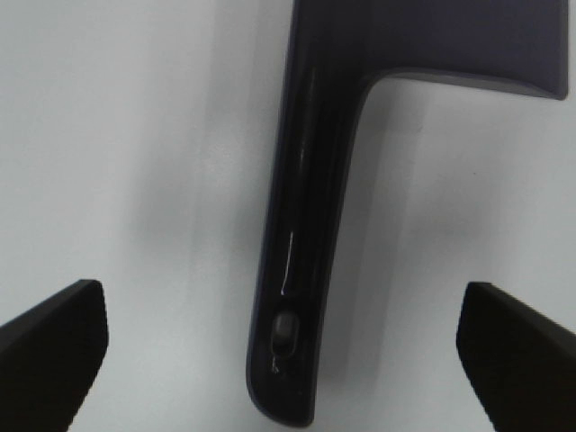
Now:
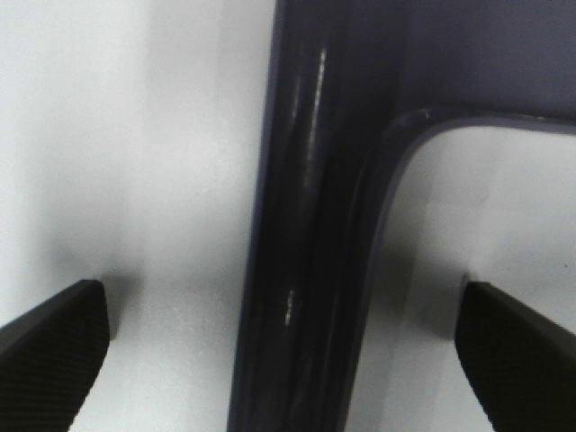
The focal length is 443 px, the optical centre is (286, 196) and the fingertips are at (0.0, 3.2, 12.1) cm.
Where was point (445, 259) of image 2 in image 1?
[397, 171]
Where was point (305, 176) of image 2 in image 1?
[308, 112]
